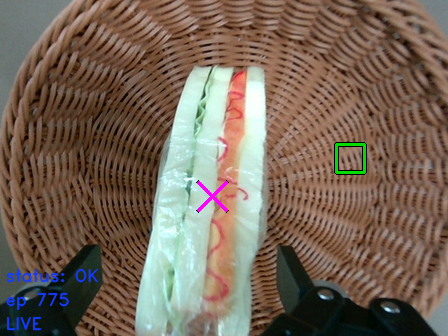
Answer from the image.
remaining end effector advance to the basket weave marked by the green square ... 5.9 cm
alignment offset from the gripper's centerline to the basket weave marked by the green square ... 11.1 cm to the right, then 4.0 cm up
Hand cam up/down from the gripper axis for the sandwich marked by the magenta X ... Up
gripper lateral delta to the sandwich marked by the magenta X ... 1.2 cm to the right
